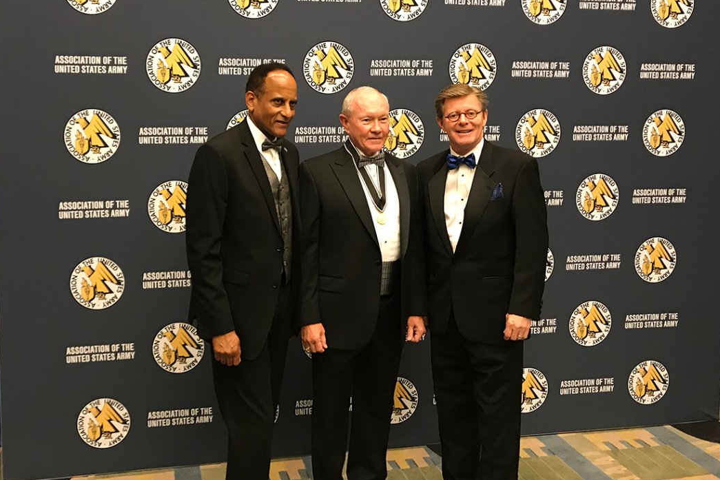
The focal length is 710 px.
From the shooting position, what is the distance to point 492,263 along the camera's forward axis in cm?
272

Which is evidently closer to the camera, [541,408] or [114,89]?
[114,89]

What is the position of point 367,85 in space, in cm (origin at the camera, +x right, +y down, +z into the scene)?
(4, -74, 340)

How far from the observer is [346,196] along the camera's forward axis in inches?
104

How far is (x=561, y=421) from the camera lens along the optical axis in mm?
3789

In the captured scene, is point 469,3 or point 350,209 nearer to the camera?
point 350,209

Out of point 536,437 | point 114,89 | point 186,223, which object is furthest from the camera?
point 536,437

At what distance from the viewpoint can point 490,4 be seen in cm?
343

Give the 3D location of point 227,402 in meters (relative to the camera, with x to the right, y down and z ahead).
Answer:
(-0.49, 0.60, 2.61)

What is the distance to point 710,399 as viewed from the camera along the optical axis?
3.96m

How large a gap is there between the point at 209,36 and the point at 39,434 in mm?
1951

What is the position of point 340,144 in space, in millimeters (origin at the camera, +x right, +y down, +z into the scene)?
(-94, -447, 3336)

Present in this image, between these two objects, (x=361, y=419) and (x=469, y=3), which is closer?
(x=361, y=419)

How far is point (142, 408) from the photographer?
3326 mm

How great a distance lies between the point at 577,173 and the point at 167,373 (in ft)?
7.39

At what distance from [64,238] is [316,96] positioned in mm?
1304

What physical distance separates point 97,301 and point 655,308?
9.35ft

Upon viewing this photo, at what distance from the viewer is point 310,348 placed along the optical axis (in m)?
2.68

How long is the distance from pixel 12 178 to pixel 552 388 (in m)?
2.82

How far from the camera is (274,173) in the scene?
8.57 feet

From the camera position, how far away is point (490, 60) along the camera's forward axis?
3.46 m

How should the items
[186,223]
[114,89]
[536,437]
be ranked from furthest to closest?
[536,437] > [114,89] > [186,223]

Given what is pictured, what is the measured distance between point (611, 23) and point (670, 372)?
1897mm
